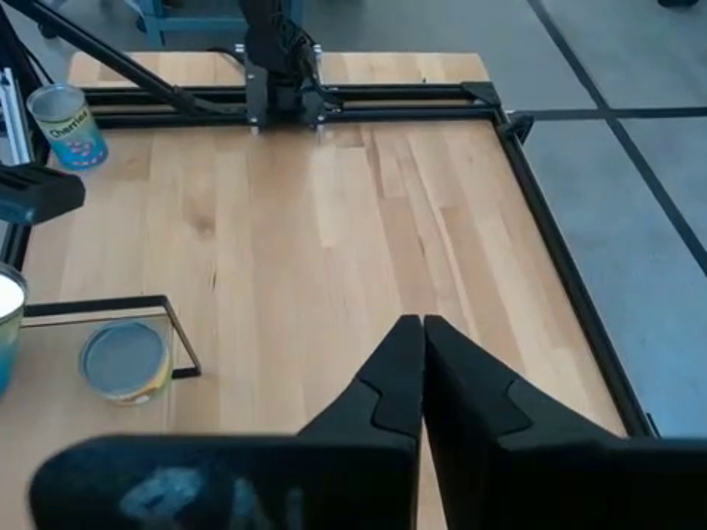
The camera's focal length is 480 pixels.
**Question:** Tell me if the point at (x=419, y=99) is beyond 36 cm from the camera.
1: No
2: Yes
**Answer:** 2: Yes

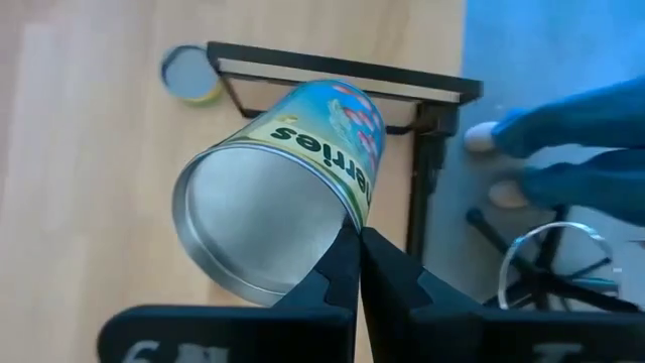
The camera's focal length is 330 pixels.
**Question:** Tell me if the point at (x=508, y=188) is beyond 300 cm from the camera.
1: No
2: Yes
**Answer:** 1: No

